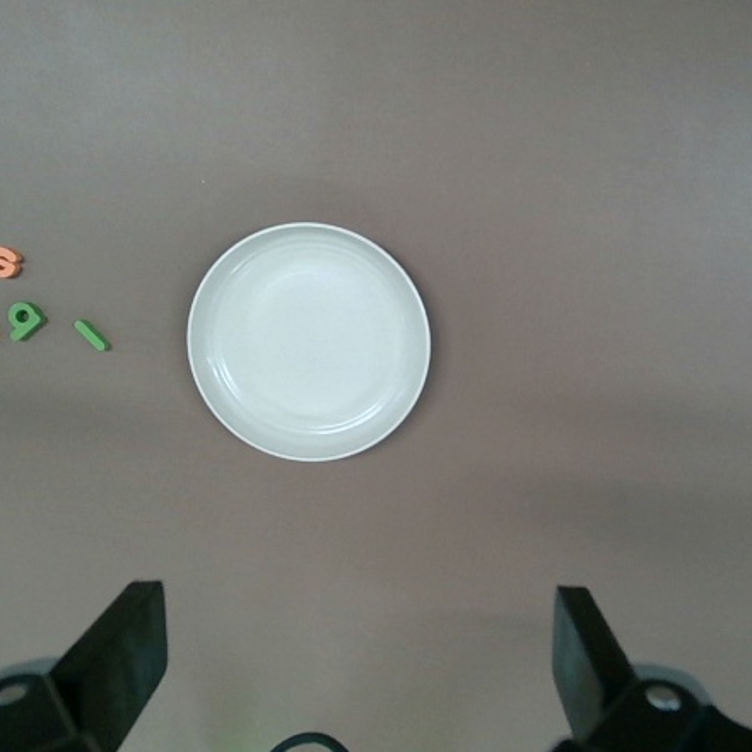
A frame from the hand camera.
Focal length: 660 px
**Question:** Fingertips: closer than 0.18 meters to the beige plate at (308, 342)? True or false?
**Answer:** false

